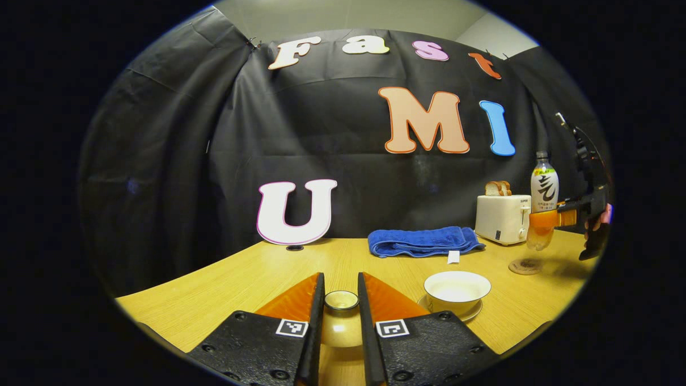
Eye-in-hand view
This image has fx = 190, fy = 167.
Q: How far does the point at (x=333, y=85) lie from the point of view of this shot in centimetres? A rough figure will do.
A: 74
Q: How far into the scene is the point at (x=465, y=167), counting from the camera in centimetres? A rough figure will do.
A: 68
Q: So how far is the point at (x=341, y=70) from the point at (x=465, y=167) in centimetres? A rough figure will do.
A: 81
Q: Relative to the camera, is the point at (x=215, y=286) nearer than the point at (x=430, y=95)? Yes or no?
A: Yes.
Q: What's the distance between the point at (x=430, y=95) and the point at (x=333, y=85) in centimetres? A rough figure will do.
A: 47
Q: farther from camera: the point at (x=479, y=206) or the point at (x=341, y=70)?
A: point at (x=341, y=70)
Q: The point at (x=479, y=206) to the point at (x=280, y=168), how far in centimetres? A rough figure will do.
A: 92
